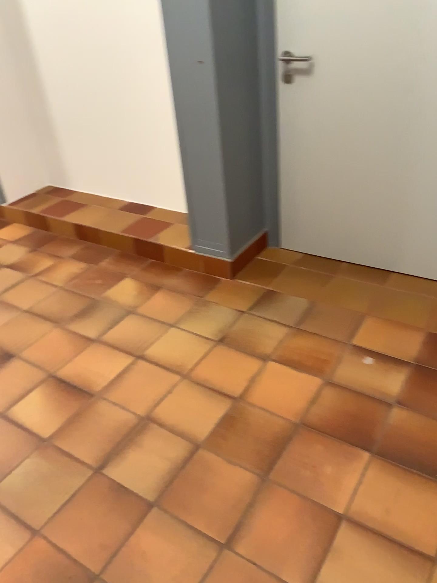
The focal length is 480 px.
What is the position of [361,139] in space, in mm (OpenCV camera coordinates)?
(658, -666, 2209)

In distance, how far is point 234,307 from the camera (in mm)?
2332

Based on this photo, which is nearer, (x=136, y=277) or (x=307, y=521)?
(x=307, y=521)

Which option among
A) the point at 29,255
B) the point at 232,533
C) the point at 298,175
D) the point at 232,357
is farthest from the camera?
the point at 29,255

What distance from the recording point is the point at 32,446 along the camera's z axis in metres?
1.71

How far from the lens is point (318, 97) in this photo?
2.22 metres

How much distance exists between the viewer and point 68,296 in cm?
254

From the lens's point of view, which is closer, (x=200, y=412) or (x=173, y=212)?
(x=200, y=412)

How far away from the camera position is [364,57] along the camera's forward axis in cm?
203

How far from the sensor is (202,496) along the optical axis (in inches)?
58.5

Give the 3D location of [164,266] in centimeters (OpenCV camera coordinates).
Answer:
(-30, -10, 270)

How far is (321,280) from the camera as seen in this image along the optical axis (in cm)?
246

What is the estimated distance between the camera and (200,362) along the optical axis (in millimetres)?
2016

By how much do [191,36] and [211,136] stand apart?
1.34ft

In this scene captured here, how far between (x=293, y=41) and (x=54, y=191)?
2094 mm

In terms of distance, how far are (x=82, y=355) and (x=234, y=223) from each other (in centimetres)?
101

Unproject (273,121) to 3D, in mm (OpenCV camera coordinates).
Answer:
(274, -811, 2391)

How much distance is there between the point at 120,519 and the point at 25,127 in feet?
9.41

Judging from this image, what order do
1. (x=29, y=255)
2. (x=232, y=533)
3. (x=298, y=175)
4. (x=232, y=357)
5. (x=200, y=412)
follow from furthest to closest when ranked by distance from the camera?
(x=29, y=255), (x=298, y=175), (x=232, y=357), (x=200, y=412), (x=232, y=533)

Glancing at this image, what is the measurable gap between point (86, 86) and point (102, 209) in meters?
0.75

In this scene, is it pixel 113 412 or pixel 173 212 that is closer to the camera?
pixel 113 412

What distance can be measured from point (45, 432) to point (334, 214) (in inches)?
66.1

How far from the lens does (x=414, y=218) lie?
7.40 feet
